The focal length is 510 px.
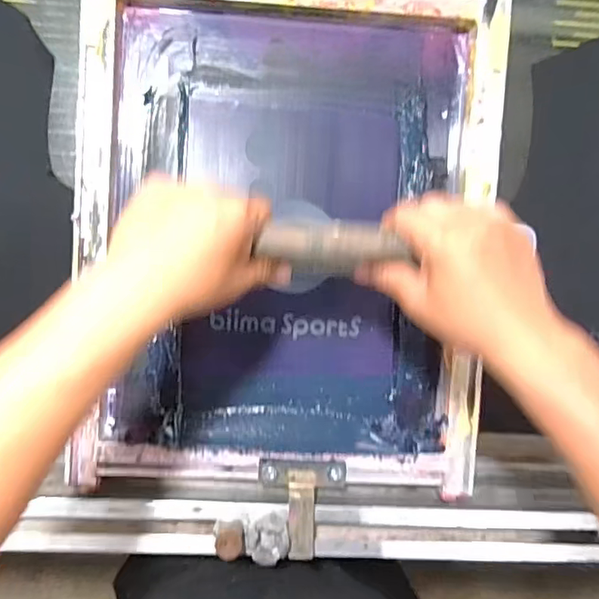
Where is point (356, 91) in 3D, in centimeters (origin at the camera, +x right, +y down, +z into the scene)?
(5.5, -20.5, 51.3)

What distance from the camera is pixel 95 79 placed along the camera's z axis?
1.511 ft

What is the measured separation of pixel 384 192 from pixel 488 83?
5.42 inches

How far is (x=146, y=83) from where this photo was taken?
486 mm

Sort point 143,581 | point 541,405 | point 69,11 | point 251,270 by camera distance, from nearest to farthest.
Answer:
point 541,405
point 251,270
point 69,11
point 143,581

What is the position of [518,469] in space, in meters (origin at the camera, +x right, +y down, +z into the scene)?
(0.230, 0.179, 0.558)

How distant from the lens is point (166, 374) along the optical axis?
50.2 centimetres

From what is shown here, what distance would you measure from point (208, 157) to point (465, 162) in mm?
251

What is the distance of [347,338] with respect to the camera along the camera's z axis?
0.53m

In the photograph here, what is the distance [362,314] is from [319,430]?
0.13m

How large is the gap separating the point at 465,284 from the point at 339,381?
0.22 metres

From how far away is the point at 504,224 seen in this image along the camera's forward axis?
1.141ft

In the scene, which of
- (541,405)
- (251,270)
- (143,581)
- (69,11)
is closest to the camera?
(541,405)

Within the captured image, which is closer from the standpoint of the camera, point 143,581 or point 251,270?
point 251,270

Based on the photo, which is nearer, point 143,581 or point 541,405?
point 541,405

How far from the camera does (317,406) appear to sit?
0.53 metres

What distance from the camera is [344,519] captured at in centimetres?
50.6

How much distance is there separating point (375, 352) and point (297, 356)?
0.261 feet

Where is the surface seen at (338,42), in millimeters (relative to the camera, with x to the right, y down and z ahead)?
(37, -253, 510)

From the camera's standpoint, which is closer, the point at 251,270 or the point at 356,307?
the point at 251,270

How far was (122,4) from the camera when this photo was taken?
477 millimetres

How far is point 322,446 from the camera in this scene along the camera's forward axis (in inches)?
20.19

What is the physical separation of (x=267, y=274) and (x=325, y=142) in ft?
0.64
